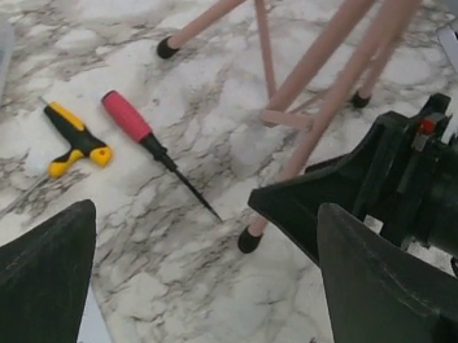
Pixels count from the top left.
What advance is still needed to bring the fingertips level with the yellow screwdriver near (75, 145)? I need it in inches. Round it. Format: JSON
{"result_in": 9}
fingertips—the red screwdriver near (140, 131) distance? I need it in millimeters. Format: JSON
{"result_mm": 340}
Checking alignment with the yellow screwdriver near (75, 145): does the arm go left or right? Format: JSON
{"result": "left"}
